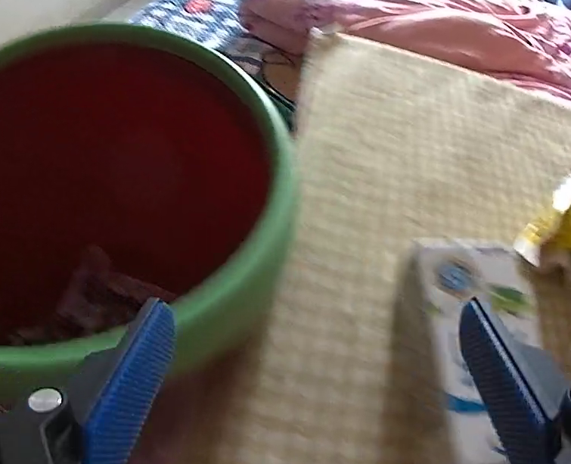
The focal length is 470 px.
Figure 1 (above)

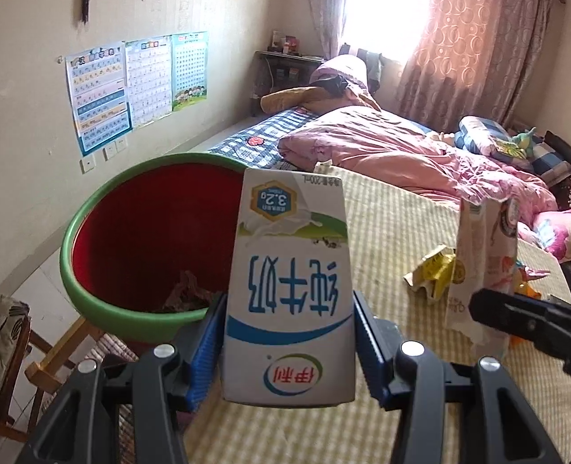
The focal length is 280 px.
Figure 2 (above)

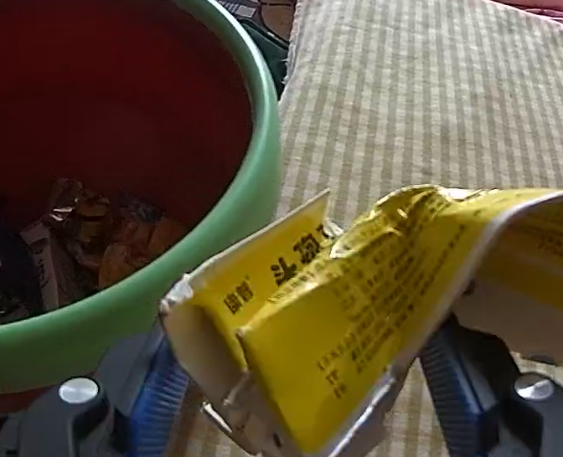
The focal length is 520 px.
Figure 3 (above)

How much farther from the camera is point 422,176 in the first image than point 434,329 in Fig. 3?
201 mm

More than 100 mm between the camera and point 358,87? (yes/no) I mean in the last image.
yes

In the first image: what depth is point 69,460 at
approximately 70 mm

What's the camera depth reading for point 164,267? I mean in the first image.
approximately 365 mm

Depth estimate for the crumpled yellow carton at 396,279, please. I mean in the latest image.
approximately 95 mm

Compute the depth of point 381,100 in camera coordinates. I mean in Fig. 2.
approximately 2470 mm

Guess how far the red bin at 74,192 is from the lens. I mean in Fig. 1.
approximately 334 mm

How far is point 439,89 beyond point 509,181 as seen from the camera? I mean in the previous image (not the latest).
approximately 1090 mm

